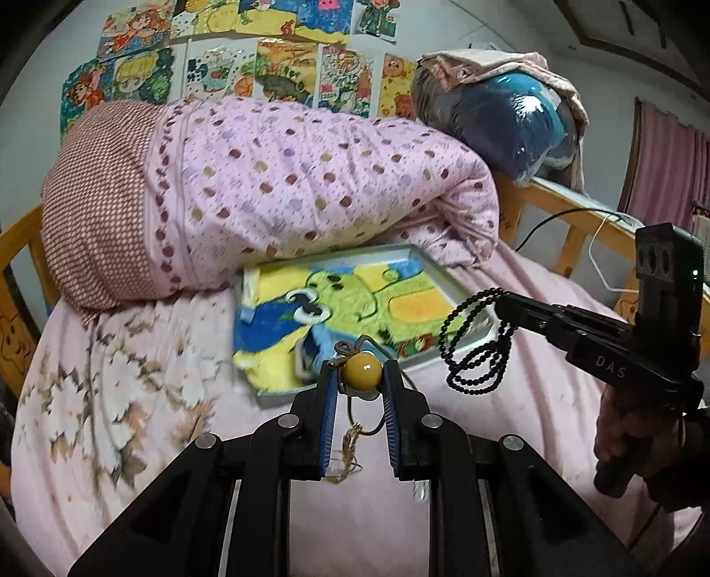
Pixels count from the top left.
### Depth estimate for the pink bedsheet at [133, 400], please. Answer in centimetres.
The camera is 23.1 cm from the pink bedsheet at [133, 400].

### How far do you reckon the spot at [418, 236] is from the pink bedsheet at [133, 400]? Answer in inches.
Straight line: 22.8 in.

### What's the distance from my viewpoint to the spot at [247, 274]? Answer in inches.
Approximately 16.2 in.

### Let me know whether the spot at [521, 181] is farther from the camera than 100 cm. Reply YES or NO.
NO

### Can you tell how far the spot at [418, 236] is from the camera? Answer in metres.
Looks like 0.560 m.

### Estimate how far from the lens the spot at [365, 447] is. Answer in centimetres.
Maybe 24.7 cm.

